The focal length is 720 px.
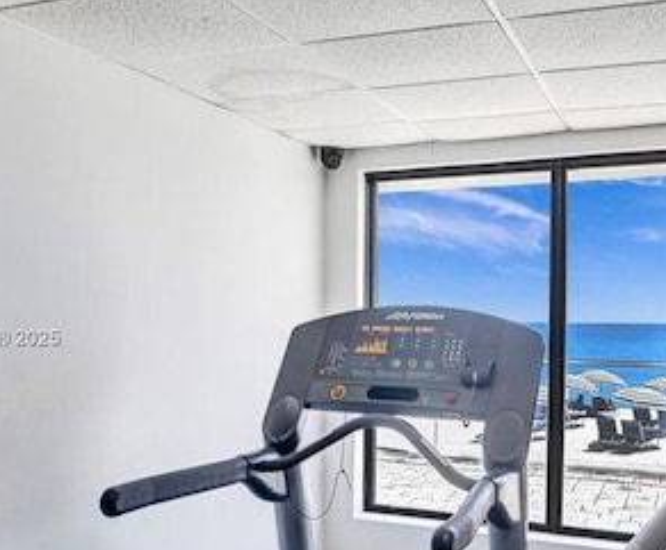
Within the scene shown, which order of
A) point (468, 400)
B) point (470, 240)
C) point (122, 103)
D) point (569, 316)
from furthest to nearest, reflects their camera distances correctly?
point (470, 240) > point (569, 316) > point (122, 103) > point (468, 400)

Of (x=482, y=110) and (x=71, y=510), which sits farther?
(x=482, y=110)

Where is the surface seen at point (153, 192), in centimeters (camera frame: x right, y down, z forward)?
(-57, -26, 266)

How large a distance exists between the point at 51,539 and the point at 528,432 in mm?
1392

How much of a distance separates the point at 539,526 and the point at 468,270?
7.64 ft

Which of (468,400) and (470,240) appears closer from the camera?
(468,400)

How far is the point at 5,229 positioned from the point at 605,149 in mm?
2191

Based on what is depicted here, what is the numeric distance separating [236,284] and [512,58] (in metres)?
1.40

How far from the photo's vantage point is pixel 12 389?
2.16 meters

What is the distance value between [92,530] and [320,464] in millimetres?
1288

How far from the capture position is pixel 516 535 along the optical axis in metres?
2.12

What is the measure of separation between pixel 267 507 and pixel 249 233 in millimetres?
1135

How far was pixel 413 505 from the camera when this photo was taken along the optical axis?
340cm

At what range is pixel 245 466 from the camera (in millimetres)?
2179

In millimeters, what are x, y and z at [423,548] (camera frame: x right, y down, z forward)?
(415, 1258, 3211)

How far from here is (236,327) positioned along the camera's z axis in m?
3.01

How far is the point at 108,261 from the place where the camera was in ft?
8.13

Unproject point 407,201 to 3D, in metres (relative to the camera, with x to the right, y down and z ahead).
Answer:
(0.40, -0.37, 3.79)

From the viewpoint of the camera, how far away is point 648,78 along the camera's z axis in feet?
7.58

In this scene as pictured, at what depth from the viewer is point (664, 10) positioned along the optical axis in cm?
181

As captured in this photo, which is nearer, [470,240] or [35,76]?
[35,76]

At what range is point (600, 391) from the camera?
127 inches

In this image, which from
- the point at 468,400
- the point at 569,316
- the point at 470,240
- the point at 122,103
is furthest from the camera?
the point at 470,240
